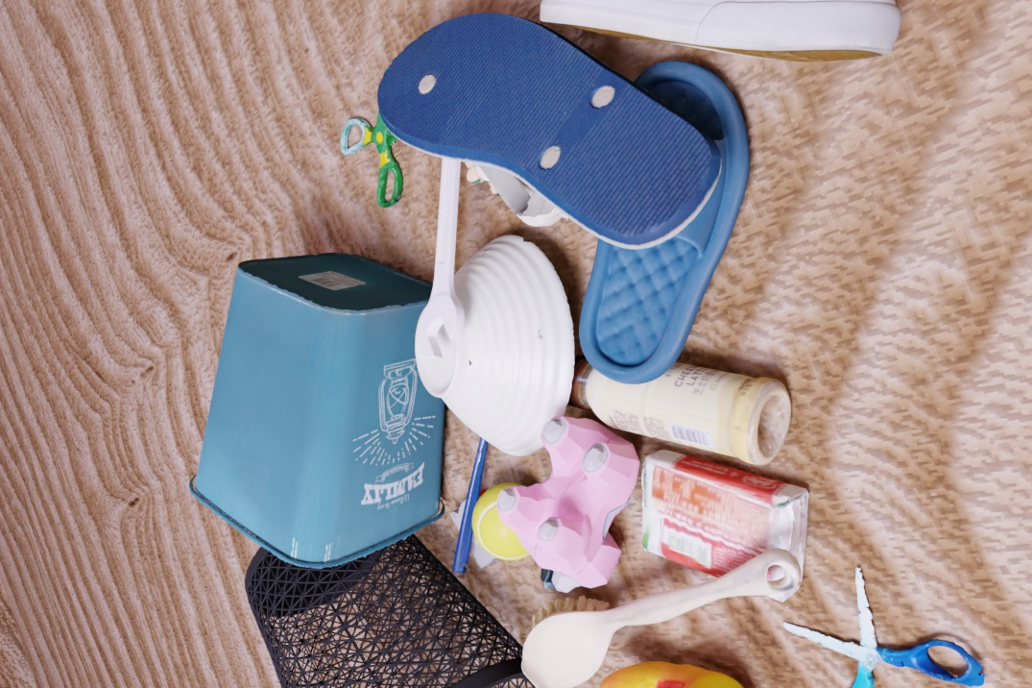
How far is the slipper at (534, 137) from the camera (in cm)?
59.1
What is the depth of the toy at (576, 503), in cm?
66.3
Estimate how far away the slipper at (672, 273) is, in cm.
57.5
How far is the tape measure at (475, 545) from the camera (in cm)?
81.2
